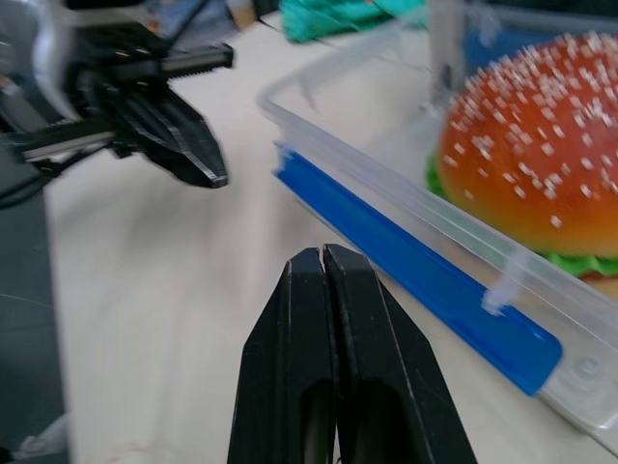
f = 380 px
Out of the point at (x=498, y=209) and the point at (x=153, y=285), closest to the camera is the point at (x=498, y=209).
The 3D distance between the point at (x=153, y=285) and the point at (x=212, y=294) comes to 5.0 centimeters.
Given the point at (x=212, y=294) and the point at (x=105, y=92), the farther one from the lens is the point at (x=212, y=294).
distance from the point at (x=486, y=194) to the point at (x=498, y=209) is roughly 0.7 centimeters
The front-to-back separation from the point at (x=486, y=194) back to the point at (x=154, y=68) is 4.2 centimeters.
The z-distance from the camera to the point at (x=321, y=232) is 24.4 centimeters.
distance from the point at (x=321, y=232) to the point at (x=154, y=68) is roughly 13.0 centimeters
